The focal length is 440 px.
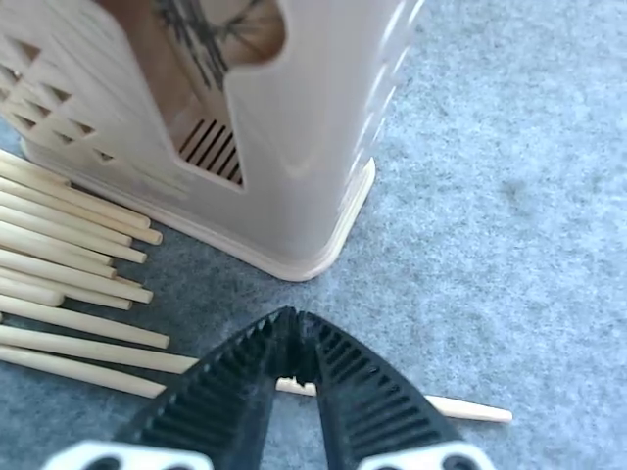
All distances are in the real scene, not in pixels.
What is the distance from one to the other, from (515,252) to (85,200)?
175 mm

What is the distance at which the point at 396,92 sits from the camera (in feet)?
0.708

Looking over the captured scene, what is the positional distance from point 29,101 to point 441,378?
0.539 ft

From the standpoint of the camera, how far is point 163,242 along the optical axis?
17.5cm

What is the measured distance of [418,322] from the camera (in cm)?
17.0

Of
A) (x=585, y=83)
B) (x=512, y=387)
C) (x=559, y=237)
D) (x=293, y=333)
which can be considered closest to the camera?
(x=293, y=333)

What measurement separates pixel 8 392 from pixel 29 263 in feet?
0.146

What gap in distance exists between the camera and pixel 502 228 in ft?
0.622

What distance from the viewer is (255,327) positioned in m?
0.114

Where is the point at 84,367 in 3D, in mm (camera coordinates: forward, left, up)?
(151, 82, -45)

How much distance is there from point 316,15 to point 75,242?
5.60 inches

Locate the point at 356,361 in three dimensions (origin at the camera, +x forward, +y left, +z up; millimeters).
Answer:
(103, -7, -29)

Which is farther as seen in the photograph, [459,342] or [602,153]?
[602,153]

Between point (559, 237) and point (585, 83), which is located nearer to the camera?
point (559, 237)

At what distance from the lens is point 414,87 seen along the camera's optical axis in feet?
0.716

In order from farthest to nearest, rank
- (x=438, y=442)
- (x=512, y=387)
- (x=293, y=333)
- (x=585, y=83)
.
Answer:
(x=585, y=83) → (x=512, y=387) → (x=293, y=333) → (x=438, y=442)

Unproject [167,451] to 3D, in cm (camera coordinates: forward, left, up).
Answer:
(7.2, 2.6, -3.5)

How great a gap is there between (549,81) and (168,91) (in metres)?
0.201

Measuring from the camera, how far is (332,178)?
0.369 feet

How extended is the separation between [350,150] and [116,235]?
0.355ft

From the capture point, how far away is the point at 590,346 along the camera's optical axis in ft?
0.564

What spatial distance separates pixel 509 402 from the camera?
16.1cm
